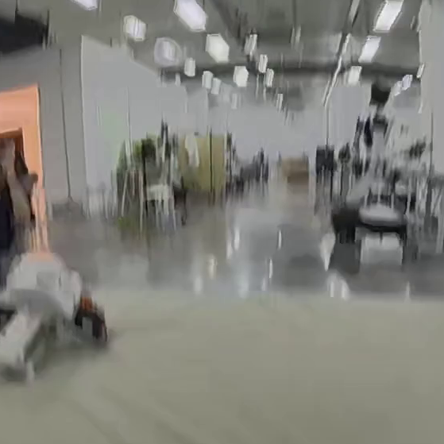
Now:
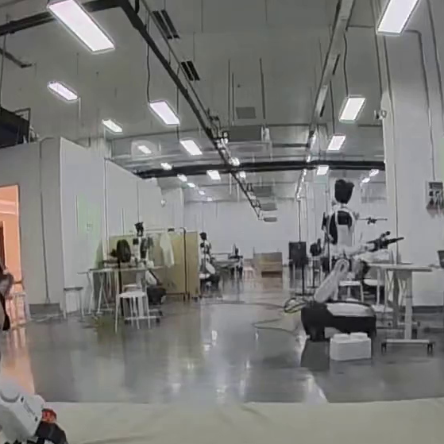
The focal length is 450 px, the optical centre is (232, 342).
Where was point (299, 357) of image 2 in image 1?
[327, 258]
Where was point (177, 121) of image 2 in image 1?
[203, 22]
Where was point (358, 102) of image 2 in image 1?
[395, 9]
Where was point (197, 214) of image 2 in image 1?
[223, 115]
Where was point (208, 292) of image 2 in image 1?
[233, 194]
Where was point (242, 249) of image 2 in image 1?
[268, 153]
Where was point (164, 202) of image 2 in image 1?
[189, 103]
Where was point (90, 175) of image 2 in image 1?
[112, 75]
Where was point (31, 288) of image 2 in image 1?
[53, 189]
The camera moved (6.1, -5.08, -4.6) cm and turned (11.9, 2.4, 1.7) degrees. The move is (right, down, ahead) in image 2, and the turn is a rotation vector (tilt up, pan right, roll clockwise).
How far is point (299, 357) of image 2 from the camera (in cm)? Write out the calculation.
Match in image 1: (327, 258)
Lens distortion: small
Without the rotation = (327, 258) rotated by (-11.9, -2.4, -1.7) degrees = (305, 350)
Parallax in y = 350 - 357 = -7 px, too small to triangulate
Depth ≈ 371.4 cm
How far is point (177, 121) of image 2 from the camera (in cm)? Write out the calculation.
Match in image 1: (203, 22)
Lens distortion: too large to triangulate
Depth ≈ 694.9 cm
